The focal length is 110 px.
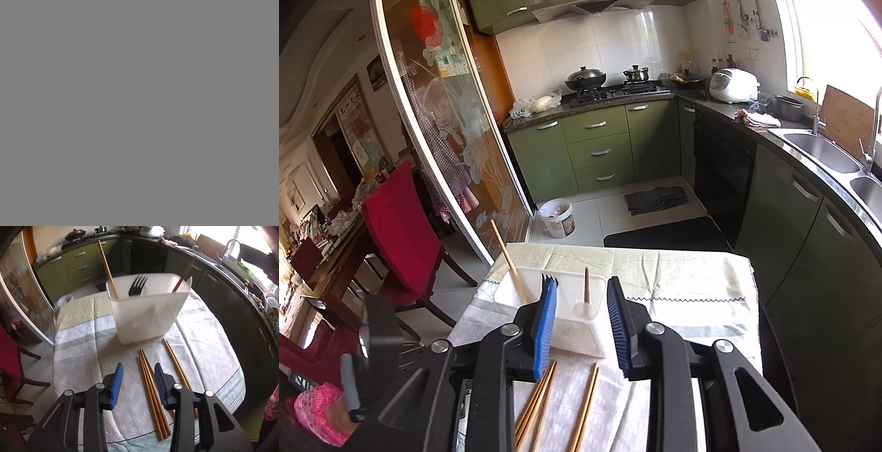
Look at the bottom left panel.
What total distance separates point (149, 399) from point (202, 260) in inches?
39.52

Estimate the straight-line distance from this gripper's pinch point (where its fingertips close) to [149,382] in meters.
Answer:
0.124

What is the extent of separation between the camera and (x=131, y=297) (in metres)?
0.139

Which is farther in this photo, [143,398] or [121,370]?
[143,398]

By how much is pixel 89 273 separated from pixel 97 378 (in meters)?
1.648

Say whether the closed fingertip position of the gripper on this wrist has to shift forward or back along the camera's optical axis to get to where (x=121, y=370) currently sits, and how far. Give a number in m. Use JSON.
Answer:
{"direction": "back", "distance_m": 0.018}

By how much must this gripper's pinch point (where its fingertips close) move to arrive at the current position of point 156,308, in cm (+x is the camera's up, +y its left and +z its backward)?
(8.9, -3.1, -4.5)

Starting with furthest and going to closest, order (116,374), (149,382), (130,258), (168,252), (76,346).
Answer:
(130,258) → (168,252) → (76,346) → (149,382) → (116,374)

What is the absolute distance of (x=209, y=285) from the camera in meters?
0.646

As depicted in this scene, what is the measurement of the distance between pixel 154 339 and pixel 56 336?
0.307m

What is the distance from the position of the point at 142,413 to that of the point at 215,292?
0.930 meters

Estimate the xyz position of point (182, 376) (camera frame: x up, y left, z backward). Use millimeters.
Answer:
(-92, -110, -242)

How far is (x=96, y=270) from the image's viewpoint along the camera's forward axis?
4.271 feet

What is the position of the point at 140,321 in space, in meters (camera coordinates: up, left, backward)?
(0.035, -0.003, -0.196)

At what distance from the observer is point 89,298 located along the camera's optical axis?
359mm

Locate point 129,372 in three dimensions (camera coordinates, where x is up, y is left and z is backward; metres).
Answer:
(-0.078, 0.022, -0.245)

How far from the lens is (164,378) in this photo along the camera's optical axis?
91 millimetres

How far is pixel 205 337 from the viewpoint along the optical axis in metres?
0.306

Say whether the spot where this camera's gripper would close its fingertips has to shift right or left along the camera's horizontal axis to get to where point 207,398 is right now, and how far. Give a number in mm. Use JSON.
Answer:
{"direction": "right", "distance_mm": 52}

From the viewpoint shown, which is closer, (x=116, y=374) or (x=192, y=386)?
(x=116, y=374)

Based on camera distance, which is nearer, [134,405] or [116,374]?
[116,374]

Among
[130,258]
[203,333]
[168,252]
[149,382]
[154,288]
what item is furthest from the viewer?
[130,258]

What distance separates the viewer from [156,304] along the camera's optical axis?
0.165 m

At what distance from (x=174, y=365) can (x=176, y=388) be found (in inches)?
7.79

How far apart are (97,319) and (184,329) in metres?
0.272

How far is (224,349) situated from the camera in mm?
292

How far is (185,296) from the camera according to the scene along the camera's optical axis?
0.166 metres
